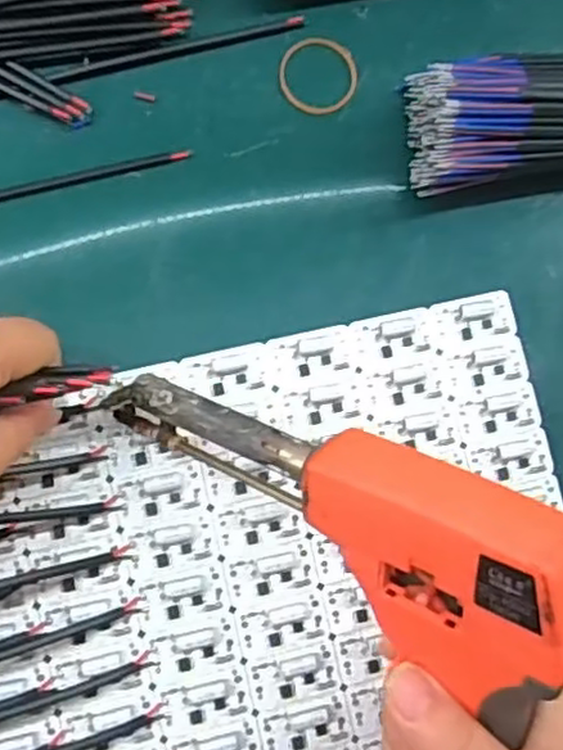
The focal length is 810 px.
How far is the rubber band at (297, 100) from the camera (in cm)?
34.1
